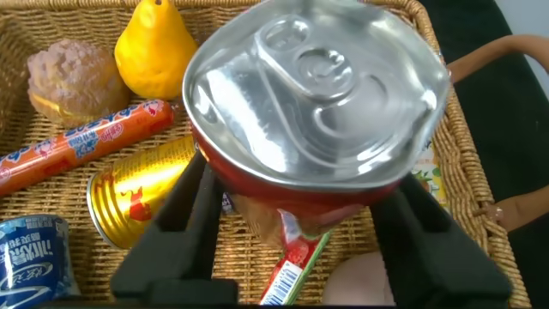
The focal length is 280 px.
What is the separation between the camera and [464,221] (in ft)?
0.603

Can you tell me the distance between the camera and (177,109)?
0.265 metres

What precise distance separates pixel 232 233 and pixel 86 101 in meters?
0.170

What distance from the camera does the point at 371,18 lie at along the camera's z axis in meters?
0.094

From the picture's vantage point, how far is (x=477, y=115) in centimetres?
28.2

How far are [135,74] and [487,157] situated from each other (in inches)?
12.90

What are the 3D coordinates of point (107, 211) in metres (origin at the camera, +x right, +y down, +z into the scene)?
(-0.114, 0.037, 0.191)

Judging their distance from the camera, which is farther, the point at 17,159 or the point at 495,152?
the point at 495,152

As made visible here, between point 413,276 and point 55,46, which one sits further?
point 55,46

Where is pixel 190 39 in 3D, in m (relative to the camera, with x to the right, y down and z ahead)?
(-0.072, -0.103, 0.243)

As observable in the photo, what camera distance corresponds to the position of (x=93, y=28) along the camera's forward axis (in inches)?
10.92

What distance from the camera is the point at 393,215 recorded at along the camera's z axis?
0.098 meters

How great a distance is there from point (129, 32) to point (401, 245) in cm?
24.8

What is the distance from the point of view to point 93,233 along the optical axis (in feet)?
0.742

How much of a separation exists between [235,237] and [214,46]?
167 mm

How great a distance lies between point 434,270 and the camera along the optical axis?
0.077 meters

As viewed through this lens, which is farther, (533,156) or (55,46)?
(533,156)

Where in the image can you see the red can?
(317, 112)
